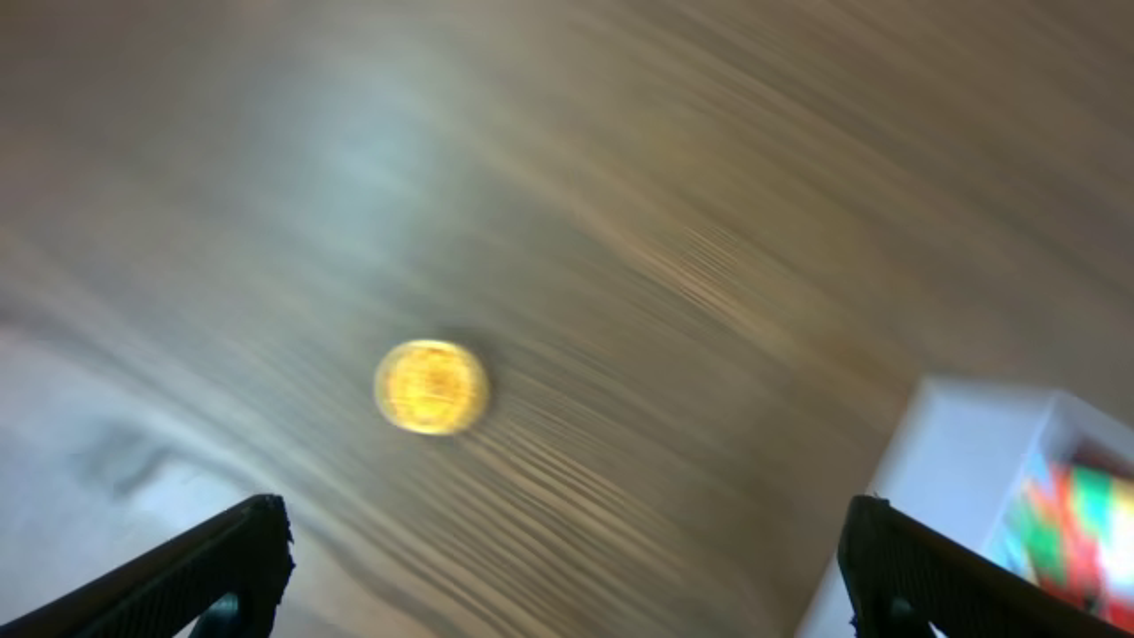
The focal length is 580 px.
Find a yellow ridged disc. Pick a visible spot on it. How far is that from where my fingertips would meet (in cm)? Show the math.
Where the fingertips would meet: at (562, 523), depth: about 9.5 cm
Yellow ridged disc: at (431, 383), depth: about 31.2 cm
Ahead = object depth - fingertip depth = 31.2 - 9.5 = 21.7 cm
Right of the fingertips: about -7.3 cm
Down from the fingertips: about 0.1 cm
Total distance = sqrt(ahead^2 + right^2 + down^2) = sqrt(21.7^2 + (-7.3)^2 + 0.1^2) = 22.9 cm
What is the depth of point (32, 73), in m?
0.320
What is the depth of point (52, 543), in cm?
31.6
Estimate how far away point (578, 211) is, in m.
0.344
